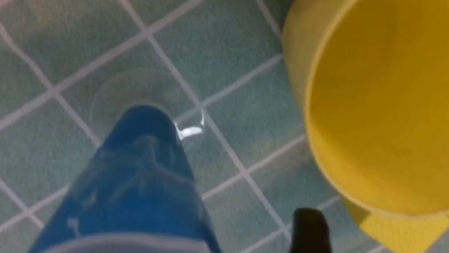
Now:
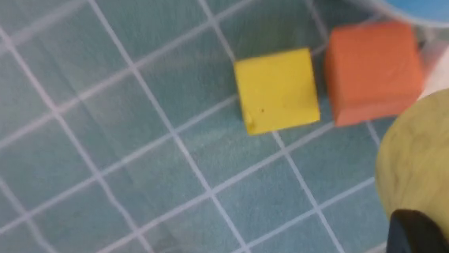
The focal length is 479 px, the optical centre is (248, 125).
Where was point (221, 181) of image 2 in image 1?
[163, 21]
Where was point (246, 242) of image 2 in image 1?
[202, 101]
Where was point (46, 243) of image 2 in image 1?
out of view
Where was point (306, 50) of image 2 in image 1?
out of view
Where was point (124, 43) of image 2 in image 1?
out of view
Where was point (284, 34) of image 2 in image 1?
out of view
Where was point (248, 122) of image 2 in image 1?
out of view
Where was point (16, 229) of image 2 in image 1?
out of view
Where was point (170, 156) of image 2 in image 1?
out of view
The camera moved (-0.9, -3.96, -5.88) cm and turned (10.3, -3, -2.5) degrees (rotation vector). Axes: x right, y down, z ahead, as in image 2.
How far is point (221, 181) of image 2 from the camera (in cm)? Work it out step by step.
Match in image 1: (163, 21)
Lens distortion: small
Corrected for the turn = (163, 21) rotated by (-10.3, 3, 2.5) degrees = (193, 106)
Disparity in y = 106 - 181 = -75 px
Pixels from centre = 106 - 125 = -19 px
Depth = (focal length × move down - pixels from centre × move ahead) / disparity = (479 × (-3.96) - (-19) × (-5.88)) / (-75) = (-1896.84 - 111.72) / (-75) = -2008.56 / (-75) = 26.8 cm
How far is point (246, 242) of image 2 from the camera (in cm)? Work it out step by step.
Match in image 1: (202, 101)
Lens distortion: small
Corrected for the turn = (202, 101) rotated by (-10.3, 3, 2.5) degrees = (226, 186)
Disparity in y = 186 - 242 = -56 px
Pixels from centre = 186 - 125 = 61 px
Depth = (focal length × move down - pixels from centre × move ahead) / disparity = (479 × (-3.96) - 61 × (-5.88)) / (-56) = (-1896.84 - (-358.68)) / (-56) = -1538.16 / (-56) = 27.5 cm
